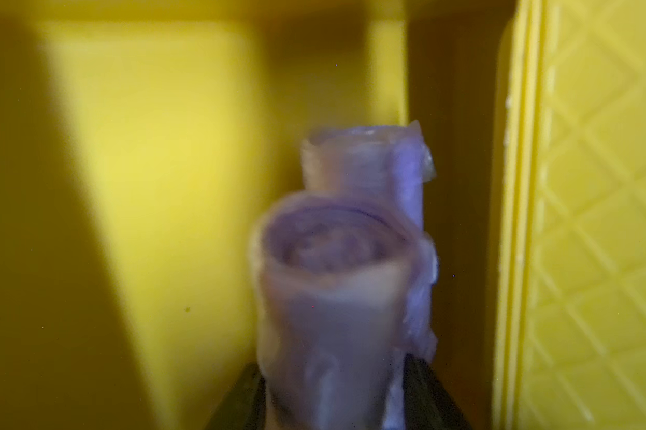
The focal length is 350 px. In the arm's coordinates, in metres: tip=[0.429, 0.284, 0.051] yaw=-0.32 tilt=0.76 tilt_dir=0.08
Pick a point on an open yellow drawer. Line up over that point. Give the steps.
Open yellow drawer: pixel (146, 116)
Going straight down, the gripper lands at: (256, 318)
Error right in the image: about -0.030 m
Error up in the image: about 0.066 m
Image right, in the arm's axes = (cos(yaw), sin(yaw)) = (cos(-0.32), sin(-0.32)) = (0.949, -0.315)
Image up, in the arm's axes = (-sin(yaw), cos(yaw)) = (0.315, 0.949)
Move = error right * image right + error up * image up = -0.030 * (0.949, -0.315) + 0.066 * (0.315, 0.949) = (-0.008, 0.072) m
Goal = tip + move = (0.429, 0.284) + (-0.008, 0.072) = (0.421, 0.356) m
Length of the move = sqrt((-0.008)^2 + 0.072^2) = 0.072 m
Lined up before the move (within 0.02 m)? 0.072 >= 0.02, so no
